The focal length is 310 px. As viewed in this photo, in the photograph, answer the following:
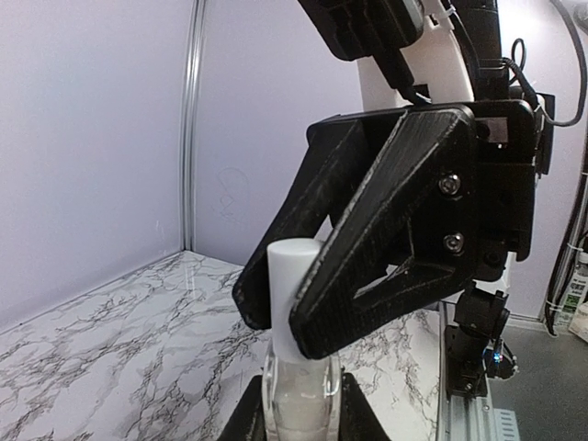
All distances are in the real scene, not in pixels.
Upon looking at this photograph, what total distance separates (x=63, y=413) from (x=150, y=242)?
0.553 meters

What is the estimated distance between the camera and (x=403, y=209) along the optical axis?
0.080 m

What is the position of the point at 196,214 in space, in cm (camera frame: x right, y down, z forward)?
(-31.0, -3.5, 89.3)

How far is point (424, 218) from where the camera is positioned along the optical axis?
0.098 metres

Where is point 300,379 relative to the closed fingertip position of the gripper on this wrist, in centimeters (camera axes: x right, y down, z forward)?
(-0.1, -1.3, -1.8)

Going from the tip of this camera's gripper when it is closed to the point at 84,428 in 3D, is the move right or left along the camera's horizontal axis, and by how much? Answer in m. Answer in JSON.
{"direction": "left", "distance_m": 0.269}

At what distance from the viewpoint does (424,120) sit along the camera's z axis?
0.090 metres

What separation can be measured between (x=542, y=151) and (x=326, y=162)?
0.423 metres

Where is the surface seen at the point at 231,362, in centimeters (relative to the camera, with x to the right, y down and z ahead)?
(-10.7, 21.1, 44.3)

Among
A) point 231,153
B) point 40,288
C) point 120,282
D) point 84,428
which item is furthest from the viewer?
point 231,153

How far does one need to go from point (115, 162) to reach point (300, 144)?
446 millimetres

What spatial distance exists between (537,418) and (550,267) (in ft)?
1.258

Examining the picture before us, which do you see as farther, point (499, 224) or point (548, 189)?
point (548, 189)

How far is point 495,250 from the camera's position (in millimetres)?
102

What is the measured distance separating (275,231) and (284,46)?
735 mm

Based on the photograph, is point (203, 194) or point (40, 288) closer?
point (40, 288)

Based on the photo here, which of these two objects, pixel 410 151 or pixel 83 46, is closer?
pixel 410 151

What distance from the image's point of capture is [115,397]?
0.329 metres

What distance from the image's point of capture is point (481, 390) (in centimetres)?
38.2

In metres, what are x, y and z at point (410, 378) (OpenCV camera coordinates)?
(0.172, 0.237, 0.425)

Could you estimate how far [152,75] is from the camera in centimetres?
66.7

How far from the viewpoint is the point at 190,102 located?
0.795m

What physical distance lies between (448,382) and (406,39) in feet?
1.596

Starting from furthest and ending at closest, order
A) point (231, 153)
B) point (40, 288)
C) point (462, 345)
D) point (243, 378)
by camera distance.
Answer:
point (231, 153)
point (40, 288)
point (462, 345)
point (243, 378)

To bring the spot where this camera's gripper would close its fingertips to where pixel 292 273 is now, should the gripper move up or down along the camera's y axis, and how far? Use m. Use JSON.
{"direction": "up", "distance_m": 0.042}

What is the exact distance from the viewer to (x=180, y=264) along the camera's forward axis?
77.1cm

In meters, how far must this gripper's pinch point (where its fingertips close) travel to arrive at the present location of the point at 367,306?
0.038
